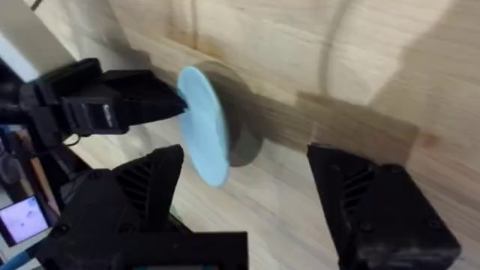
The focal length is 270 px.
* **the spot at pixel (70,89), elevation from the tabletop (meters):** 0.085
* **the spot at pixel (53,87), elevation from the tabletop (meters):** 0.100
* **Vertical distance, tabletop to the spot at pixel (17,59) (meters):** 0.107
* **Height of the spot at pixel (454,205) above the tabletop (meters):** 0.000
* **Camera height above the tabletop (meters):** 0.182
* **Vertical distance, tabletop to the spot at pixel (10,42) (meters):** 0.107
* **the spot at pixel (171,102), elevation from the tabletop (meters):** 0.026
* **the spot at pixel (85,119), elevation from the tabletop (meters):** 0.090
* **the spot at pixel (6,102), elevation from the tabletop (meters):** 0.123
